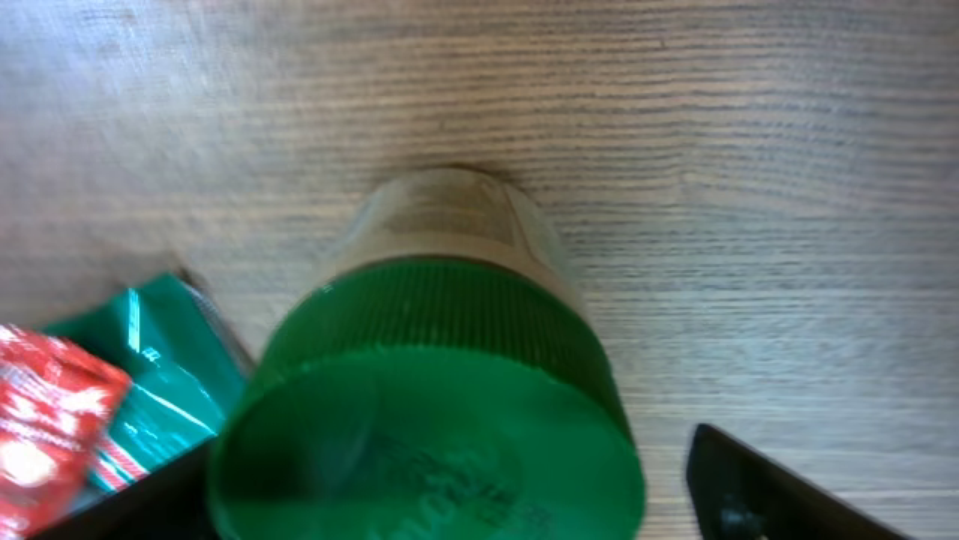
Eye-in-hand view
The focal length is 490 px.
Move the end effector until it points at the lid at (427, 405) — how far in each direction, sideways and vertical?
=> 0.2 inches to the left; 1.2 inches up
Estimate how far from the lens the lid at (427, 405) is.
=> approx. 2.4 inches
